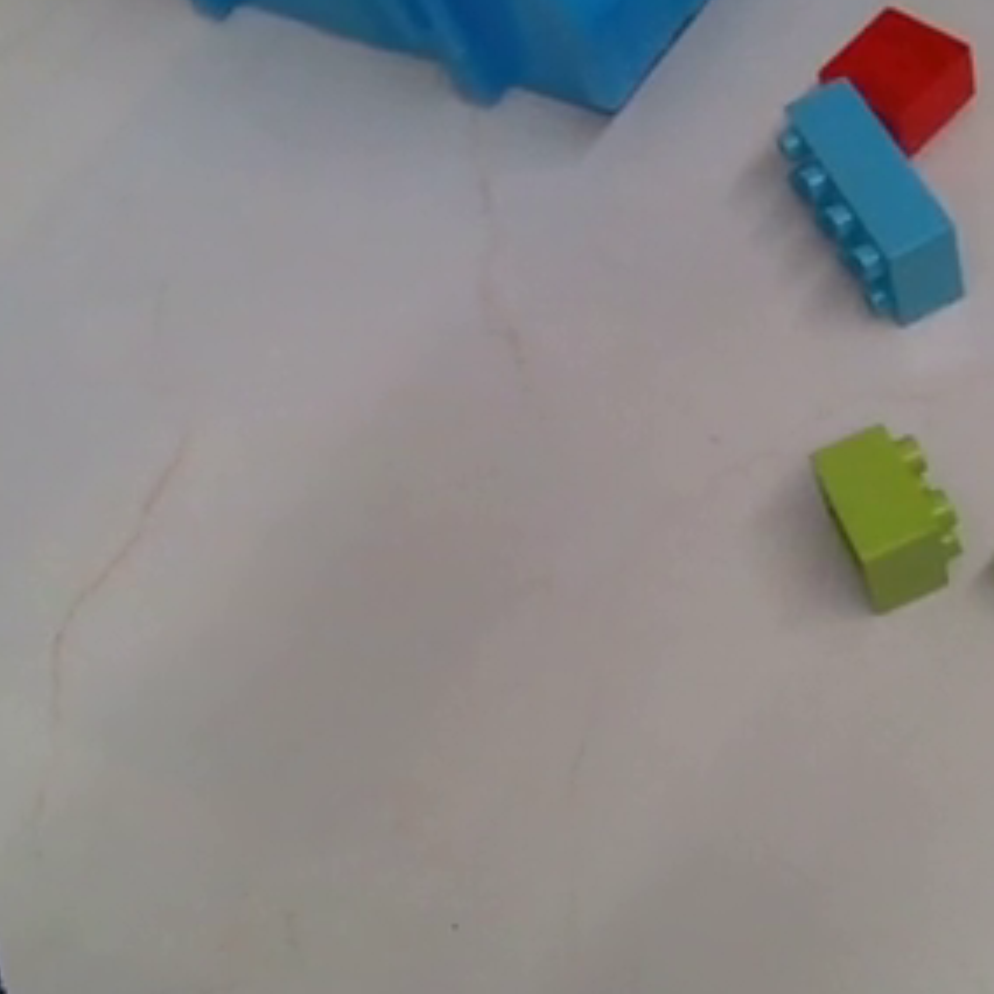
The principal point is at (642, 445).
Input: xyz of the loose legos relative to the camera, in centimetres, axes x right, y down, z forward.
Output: (5.5, 1.6, 31.2)
